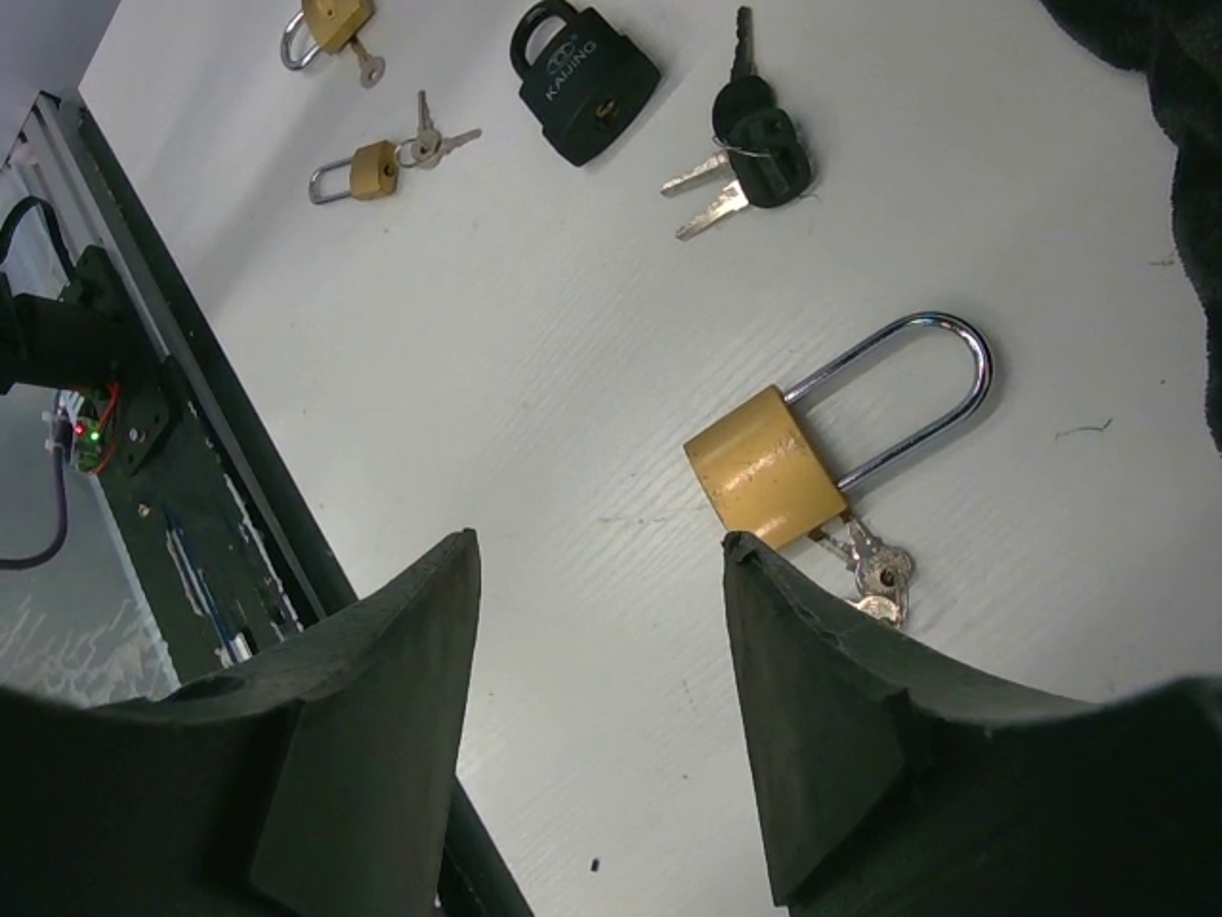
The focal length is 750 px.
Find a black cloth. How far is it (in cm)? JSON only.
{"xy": [1169, 39], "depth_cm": 20.5}
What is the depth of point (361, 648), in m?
0.087
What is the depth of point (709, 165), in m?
0.322
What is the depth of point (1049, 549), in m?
0.250
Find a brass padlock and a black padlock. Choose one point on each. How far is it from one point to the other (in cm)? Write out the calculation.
Brass padlock: at (760, 472), depth ≈ 28.6 cm
Black padlock: at (592, 81), depth ≈ 32.8 cm
Difference across the image ≈ 18.5 cm
Depth difference = 32.8 - 28.6 = 4.2 cm
Distance = √(difference across the image² + depth difference²) = √(18.5² + 4.2²) = 19.0 cm
